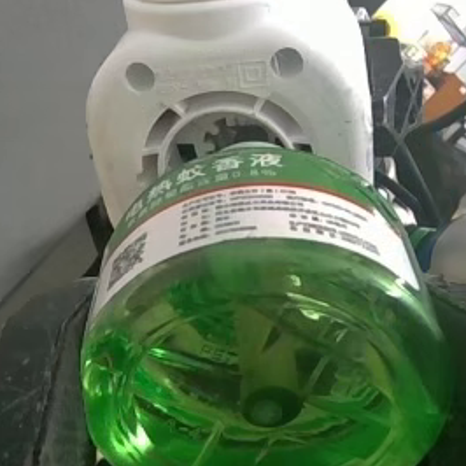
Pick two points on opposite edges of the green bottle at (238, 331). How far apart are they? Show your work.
Real size ≈ 4.0 cm
Edge pixels: (86, 331), (438, 331)
Size in the image = 438 − 86 = 352 px
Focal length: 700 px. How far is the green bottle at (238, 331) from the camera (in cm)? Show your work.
Distance from the camera = focal length × real size ÷ size in the image = 700 × 4.0 ÷ 352 = 8.0 cm
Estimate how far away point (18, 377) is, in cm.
7.1
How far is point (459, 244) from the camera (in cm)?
36.4
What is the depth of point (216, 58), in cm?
11.6
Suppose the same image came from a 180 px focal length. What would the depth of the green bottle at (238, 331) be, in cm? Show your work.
Distance from the camera = focal length × real size ÷ size in the image = 180 × 4.0 ÷ 352 = 2.0 cm
